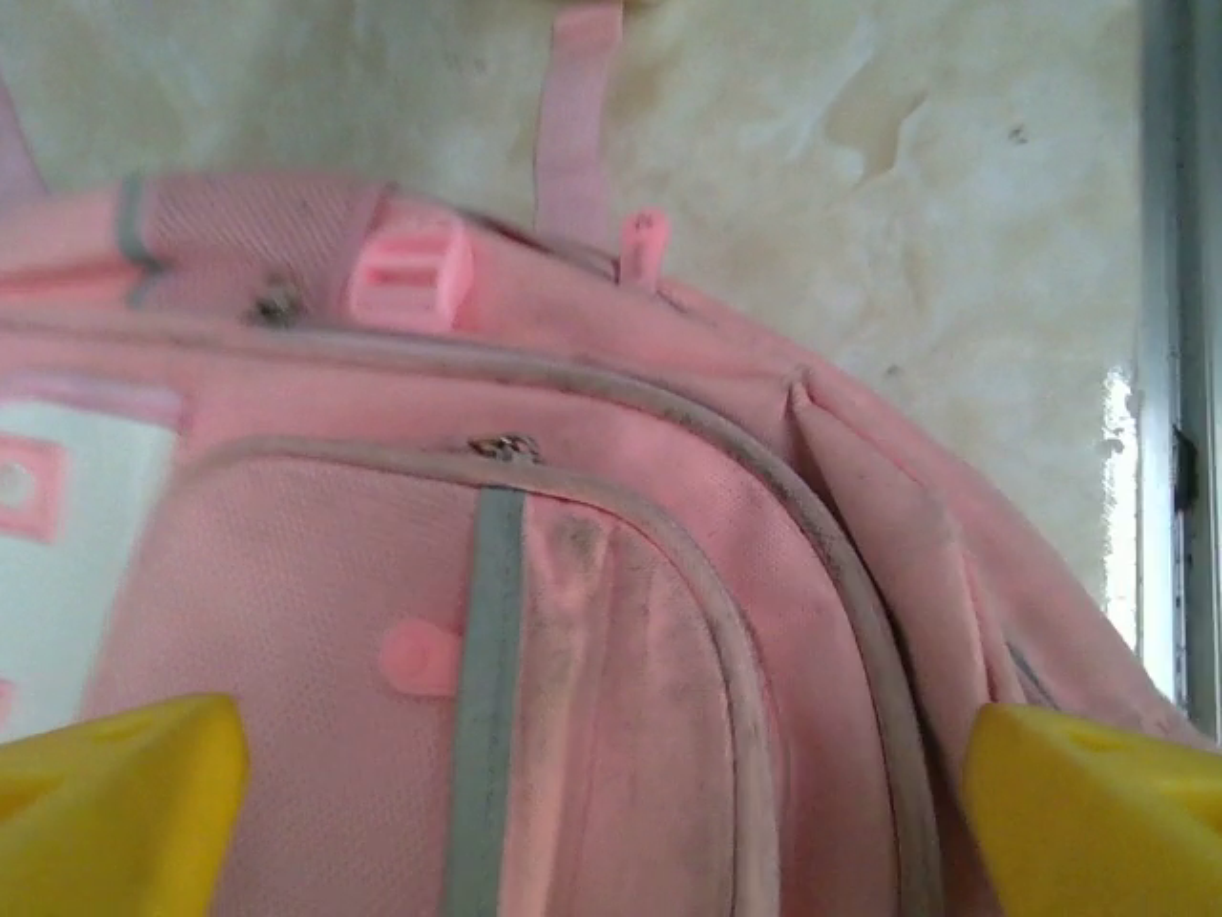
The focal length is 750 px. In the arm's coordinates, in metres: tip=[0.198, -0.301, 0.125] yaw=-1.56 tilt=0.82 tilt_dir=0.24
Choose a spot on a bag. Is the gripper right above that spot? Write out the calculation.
Bag: at (363, 545)
Going straight down, the gripper lands at: (706, 733)
Gap right in the image ~ -0.061 m
Gap up in the image ~ 0.037 m
Image right, in the arm's axes = (cos(yaw), sin(yaw)) = (cos(-1.56), sin(-1.56)) = (0.011, -1.000)
Image up, in the arm's axes = (-sin(yaw), cos(yaw)) = (1.000, 0.011)
Move = gap right * image right + gap up * image up = -0.061 * (0.011, -1.000) + 0.037 * (1.000, 0.011) = (0.036, 0.061) m
Goal = tip + move = (0.198, -0.301) + (0.036, 0.061) = (0.234, -0.240) m
Length of the move = sqrt(0.036**2 + 0.061**2) = 0.071 m
Lined up (within 0.02 m)? 0.071 >= 0.02, so no
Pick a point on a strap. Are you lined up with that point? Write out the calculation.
Strap: at (569, 190)
Going straight down, the gripper lands at: (706, 733)
Gap right in the image ~ -0.038 m
Gap up in the image ~ 0.174 m
Image right, in the arm's axes = (cos(yaw), sin(yaw)) = (cos(-1.56), sin(-1.56)) = (0.011, -1.000)
Image up, in the arm's axes = (-sin(yaw), cos(yaw)) = (1.000, 0.011)
Move = gap right * image right + gap up * image up = -0.038 * (0.011, -1.000) + 0.174 * (1.000, 0.011) = (0.174, 0.040) m
Goal = tip + move = (0.198, -0.301) + (0.174, 0.040) = (0.372, -0.261) m
Length of the move = sqrt(0.174**2 + 0.040**2) = 0.179 m
Lined up (within 0.02 m)? 0.179 >= 0.02, so no
